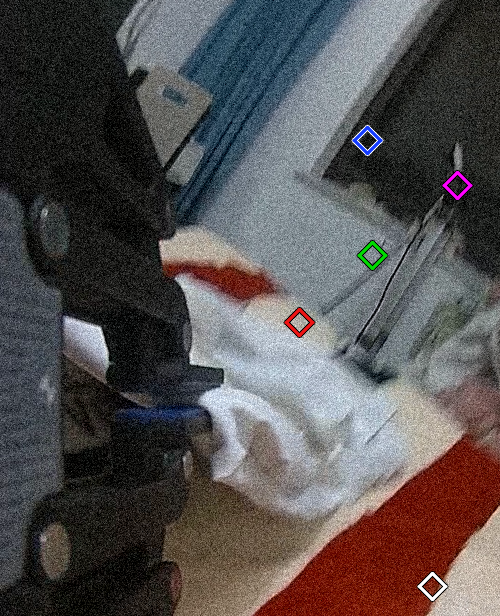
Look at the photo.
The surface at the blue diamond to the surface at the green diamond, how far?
0.5 m.
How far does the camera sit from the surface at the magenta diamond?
1.5 m.
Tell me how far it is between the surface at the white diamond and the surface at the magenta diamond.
1.3 m.
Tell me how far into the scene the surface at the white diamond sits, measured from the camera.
0.4 m.
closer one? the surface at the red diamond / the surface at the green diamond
The surface at the red diamond.
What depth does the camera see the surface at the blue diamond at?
2.1 m.
